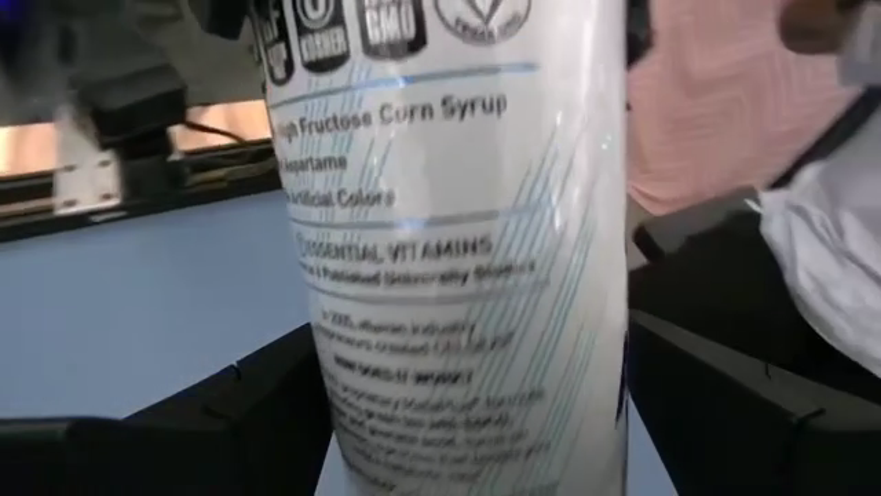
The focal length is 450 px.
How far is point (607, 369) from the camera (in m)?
0.074
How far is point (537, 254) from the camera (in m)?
0.064
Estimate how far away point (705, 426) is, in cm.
7.6
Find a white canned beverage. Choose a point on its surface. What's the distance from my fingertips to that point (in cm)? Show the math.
Where the fingertips would meet: at (485, 330), depth ≈ 11.0 cm
White canned beverage: at (445, 101), depth ≈ 5.8 cm
Ahead = object depth - fingertip depth = 5.8 - 11.0 = -5.2 cm
Right of the fingertips ≈ -1.0 cm
Down from the fingertips ≈ -3.9 cm
Distance = √(ahead² + right² + down²) = √((-5.2)² + (-1.0)² + (-3.9)²) = 6.6 cm
